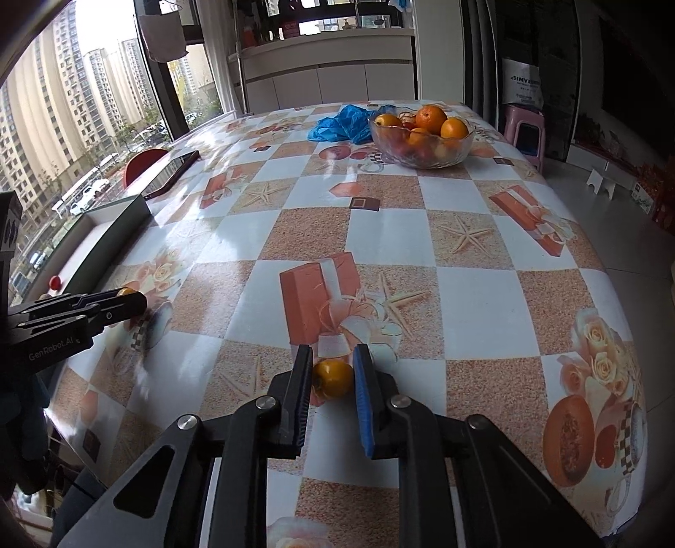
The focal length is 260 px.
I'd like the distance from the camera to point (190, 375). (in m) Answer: 0.134 meters
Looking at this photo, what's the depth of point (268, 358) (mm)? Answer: 138 millimeters
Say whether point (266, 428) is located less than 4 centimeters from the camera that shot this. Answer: no
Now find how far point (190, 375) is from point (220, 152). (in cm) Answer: 42.0 centimeters
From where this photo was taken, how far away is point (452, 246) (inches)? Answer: 6.8 inches
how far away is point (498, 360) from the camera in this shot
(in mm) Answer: 116 millimeters
